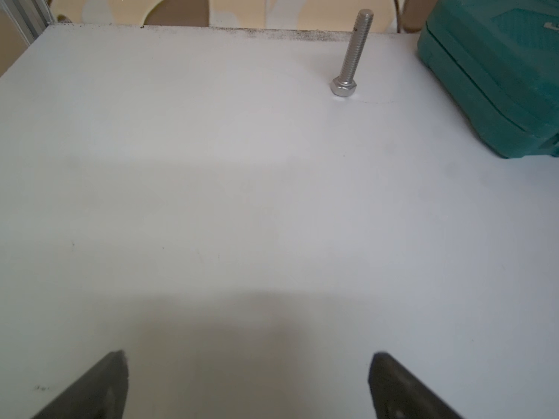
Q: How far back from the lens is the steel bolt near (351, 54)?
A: 9.1 inches.
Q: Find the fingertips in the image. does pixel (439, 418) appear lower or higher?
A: Lower.
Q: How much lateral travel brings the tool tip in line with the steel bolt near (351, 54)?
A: Right 3.7 inches.
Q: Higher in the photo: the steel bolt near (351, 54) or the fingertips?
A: The steel bolt near (351, 54).
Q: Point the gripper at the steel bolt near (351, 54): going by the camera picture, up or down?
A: Up.
